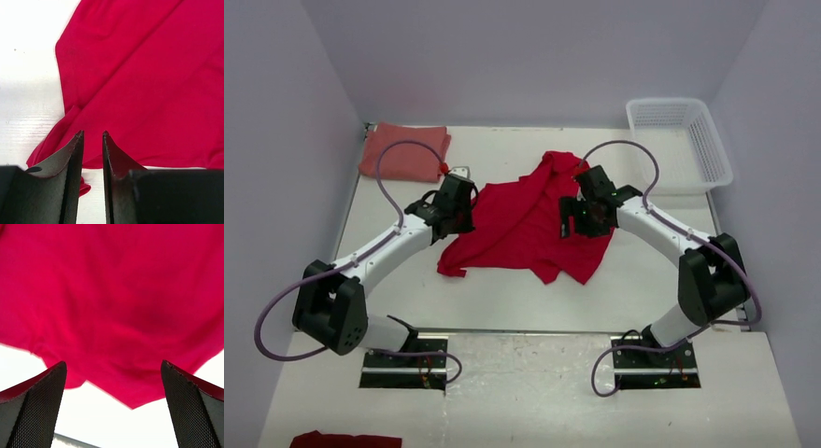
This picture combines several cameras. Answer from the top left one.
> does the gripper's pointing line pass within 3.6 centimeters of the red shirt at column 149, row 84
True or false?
false
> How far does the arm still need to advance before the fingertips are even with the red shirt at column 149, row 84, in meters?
0.097
